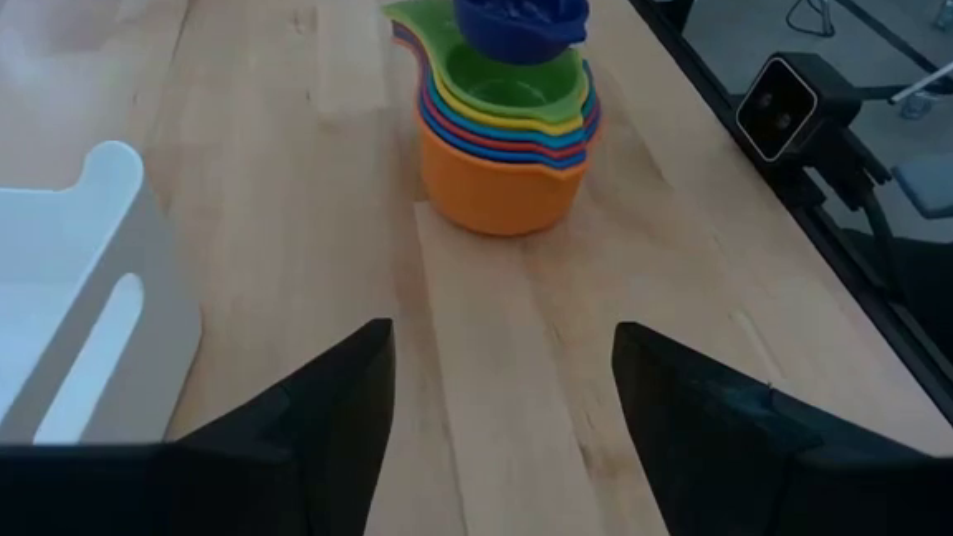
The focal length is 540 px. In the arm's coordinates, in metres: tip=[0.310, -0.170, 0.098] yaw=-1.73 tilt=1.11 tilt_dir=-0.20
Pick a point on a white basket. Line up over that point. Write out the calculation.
White basket: pixel (68, 325)
Spot straight below the gripper: (477, 512)
Offset right in the picture ≈ -0.107 m
Offset up in the picture ≈ 0.016 m
Picture right, in the arm's axes = (cos(yaw), sin(yaw)) = (cos(-1.73), sin(-1.73)) = (-0.159, -0.987)
Picture up, in the arm's axes = (-sin(yaw), cos(yaw)) = (0.987, -0.159)
Move = offset right × picture right + offset up × picture up = -0.107 × (-0.159, -0.987) + 0.016 × (0.987, -0.159) = (0.033, 0.103) m
Target = tip + move = (0.310, -0.170) + (0.033, 0.103) = (0.343, -0.067) m
Length of the move = √(0.033² + 0.103²) = 0.108 m
Already lined up (within 0.02 m)? 0.108 ≥ 0.02, so no
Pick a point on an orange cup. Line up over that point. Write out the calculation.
Orange cup: pixel (505, 201)
Spot straight below the gripper: (477, 512)
Offset right in the picture ≈ 0.010 m
Offset up in the picture ≈ 0.116 m
Picture right, in the arm's axes = (cos(yaw), sin(yaw)) = (cos(-1.73), sin(-1.73)) = (-0.159, -0.987)
Picture up, in the arm's axes = (-sin(yaw), cos(yaw)) = (0.987, -0.159)
Move = offset right × picture right + offset up × picture up = 0.010 × (-0.159, -0.987) + 0.116 × (0.987, -0.159) = (0.113, -0.028) m
Target = tip + move = (0.310, -0.170) + (0.113, -0.028) = (0.423, -0.198) m
Length of the move = √(0.113² + (-0.028)²) = 0.116 m
Already lined up (within 0.02 m)? 0.116 ≥ 0.02, so no
